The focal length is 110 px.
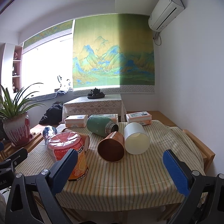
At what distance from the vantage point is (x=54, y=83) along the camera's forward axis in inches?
99.04

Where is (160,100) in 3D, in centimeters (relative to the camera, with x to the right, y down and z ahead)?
(86.7, -21.4, 177.2)

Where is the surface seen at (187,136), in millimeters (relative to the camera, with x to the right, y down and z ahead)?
(317, 101, 356)

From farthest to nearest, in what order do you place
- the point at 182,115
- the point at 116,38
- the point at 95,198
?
the point at 116,38
the point at 182,115
the point at 95,198

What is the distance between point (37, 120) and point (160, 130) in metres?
2.613

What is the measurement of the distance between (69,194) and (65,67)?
2823 mm

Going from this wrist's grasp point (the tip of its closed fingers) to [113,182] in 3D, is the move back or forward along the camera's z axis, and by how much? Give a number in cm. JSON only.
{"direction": "forward", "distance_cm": 7.5}

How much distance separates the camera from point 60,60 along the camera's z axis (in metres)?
2.336

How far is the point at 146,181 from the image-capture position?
19.2 centimetres

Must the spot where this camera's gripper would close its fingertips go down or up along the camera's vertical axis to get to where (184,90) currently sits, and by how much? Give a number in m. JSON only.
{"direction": "up", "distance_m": 0.310}

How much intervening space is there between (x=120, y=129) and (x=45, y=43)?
339.6cm

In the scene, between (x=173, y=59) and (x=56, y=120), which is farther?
(x=56, y=120)

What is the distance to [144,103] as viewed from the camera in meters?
1.889

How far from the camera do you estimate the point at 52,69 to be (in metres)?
2.400

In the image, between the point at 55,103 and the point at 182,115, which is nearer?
the point at 182,115

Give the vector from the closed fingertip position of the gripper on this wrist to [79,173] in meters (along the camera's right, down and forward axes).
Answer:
(-0.088, 0.093, 0.080)

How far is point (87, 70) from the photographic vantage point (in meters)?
1.768

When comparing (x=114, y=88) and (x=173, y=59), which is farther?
(x=114, y=88)

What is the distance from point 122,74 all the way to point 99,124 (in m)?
1.553

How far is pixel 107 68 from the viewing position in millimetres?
1744

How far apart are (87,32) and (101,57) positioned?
2.118ft

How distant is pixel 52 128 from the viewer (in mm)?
357

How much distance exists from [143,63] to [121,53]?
1.374 feet

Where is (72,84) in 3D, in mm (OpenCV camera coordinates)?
(-768, -543, 1909)

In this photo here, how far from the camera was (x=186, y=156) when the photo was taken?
239 millimetres

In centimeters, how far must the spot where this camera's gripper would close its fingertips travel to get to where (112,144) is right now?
15.8

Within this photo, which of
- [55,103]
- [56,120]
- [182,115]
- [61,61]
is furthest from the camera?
[61,61]
